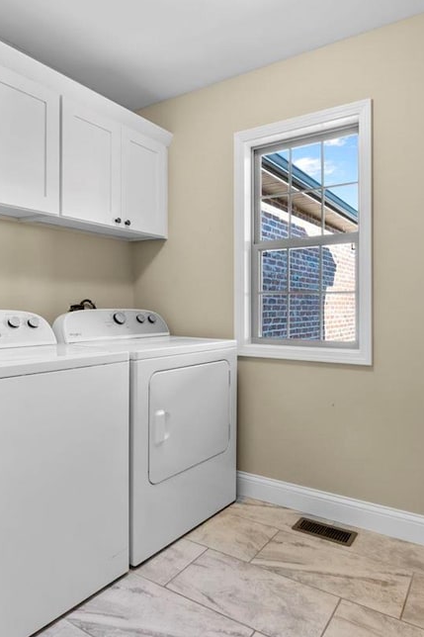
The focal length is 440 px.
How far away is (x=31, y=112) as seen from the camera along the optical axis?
2121mm

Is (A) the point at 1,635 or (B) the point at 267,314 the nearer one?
(A) the point at 1,635

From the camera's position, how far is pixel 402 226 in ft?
6.85

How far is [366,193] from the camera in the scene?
7.18 ft

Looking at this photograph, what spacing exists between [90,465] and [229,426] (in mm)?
963

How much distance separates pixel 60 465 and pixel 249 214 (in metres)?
1.74

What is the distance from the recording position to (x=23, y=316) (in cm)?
220

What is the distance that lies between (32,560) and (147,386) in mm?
743

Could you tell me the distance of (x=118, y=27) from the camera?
2207 millimetres

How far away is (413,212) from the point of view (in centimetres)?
205

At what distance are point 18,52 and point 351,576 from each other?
2.68 m

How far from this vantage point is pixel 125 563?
74.0 inches

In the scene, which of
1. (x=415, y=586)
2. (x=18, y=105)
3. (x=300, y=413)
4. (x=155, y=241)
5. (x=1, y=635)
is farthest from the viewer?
(x=155, y=241)

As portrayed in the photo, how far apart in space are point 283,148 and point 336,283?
2.86 ft

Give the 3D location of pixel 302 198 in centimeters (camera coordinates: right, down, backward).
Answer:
(54, -71, -256)

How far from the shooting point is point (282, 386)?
2.50m

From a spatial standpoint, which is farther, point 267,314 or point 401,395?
point 267,314

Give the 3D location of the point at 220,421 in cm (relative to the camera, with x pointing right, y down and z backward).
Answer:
(5, 56, -242)

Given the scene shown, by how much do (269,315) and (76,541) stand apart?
159 centimetres

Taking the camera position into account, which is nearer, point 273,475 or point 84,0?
point 84,0

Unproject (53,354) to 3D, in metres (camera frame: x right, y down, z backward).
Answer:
(-0.62, 0.14, -1.79)

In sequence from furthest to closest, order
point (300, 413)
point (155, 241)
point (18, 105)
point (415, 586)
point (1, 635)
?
point (155, 241) > point (300, 413) > point (18, 105) > point (415, 586) > point (1, 635)

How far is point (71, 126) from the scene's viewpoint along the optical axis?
2.30 m
